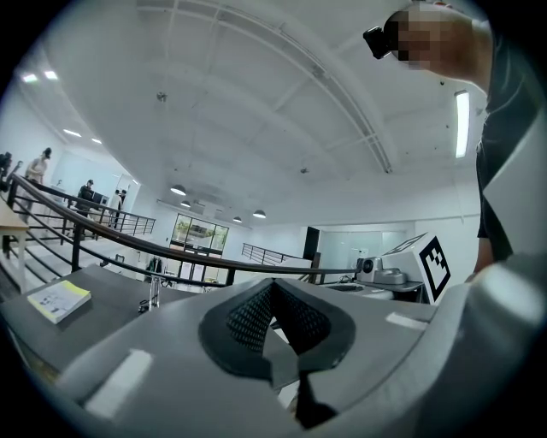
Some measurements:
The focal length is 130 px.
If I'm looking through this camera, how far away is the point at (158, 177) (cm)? 436.5 cm
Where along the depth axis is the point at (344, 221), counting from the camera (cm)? 339.2 cm
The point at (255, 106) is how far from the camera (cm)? 204.8 cm
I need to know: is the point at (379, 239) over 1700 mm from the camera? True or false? true
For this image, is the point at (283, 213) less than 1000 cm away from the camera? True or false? true
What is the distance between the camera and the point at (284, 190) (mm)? 5278 mm
